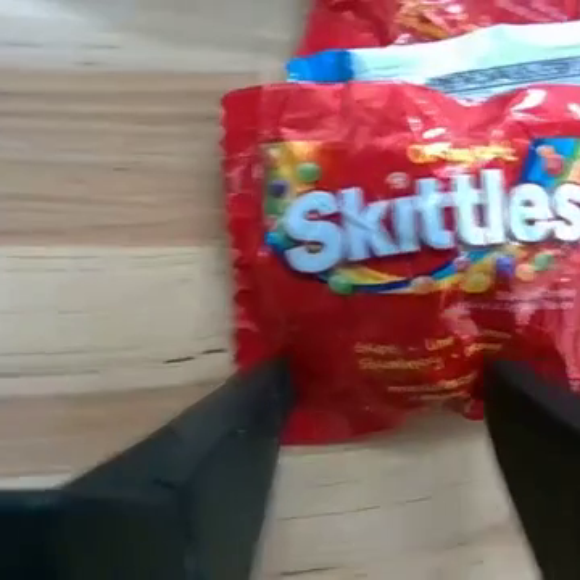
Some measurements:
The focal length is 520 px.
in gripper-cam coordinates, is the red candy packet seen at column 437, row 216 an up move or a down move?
Up

